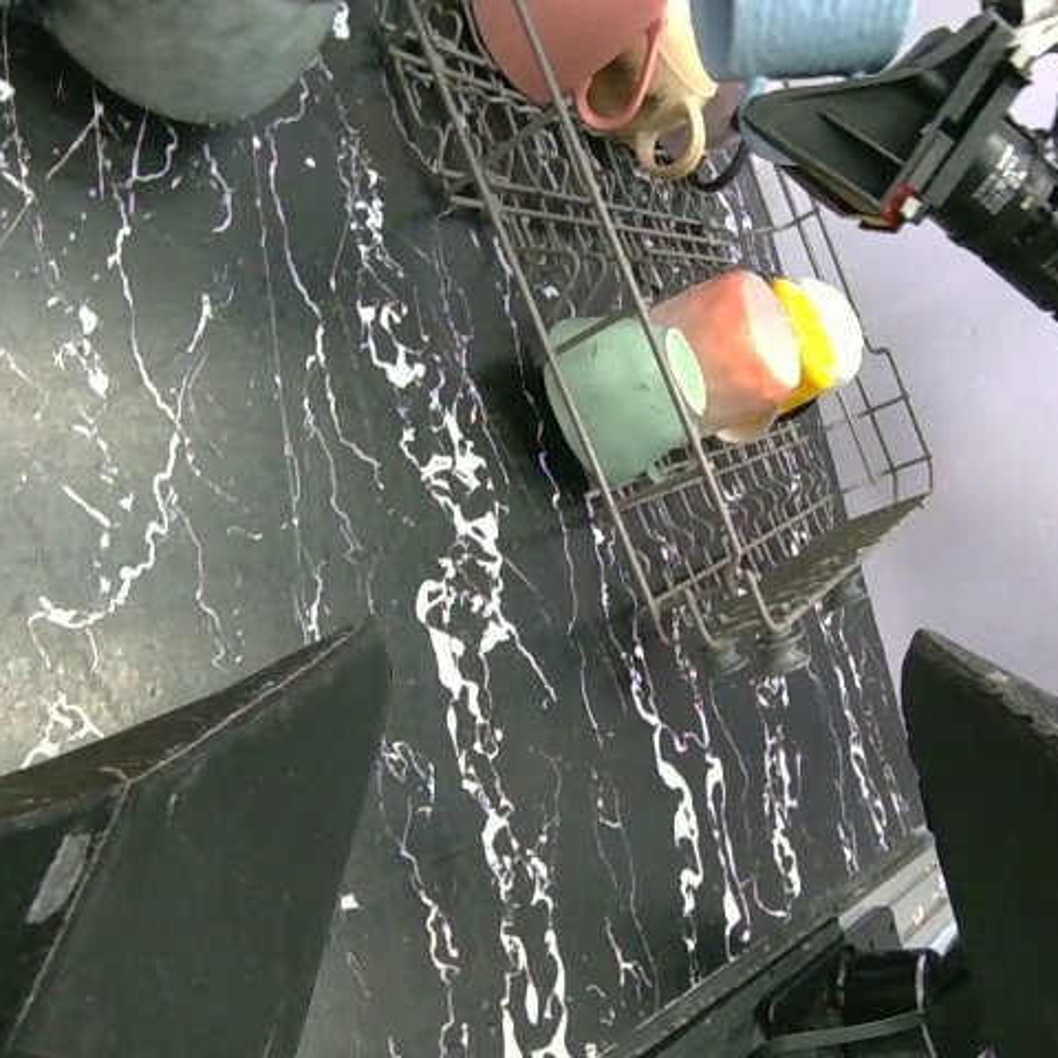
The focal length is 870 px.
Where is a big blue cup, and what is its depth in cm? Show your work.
Pixel: (748, 38)
Opposite edges: (697, 40), (904, 40)
Span in the image = 904 − 697 = 207 px
Actual span ≈ 9.4 cm
Distance from the camera = focal length × actual span / span in the image = 870 × 9.4 / 207 = 39.5 cm
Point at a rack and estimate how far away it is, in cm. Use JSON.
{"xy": [860, 461], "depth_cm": 85.8}
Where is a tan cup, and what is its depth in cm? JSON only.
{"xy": [679, 87], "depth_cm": 57.4}
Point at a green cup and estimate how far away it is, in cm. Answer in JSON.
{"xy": [616, 384], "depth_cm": 43.6}
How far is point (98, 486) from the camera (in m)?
0.274
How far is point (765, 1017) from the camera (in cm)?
48.3
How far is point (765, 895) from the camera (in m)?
0.520
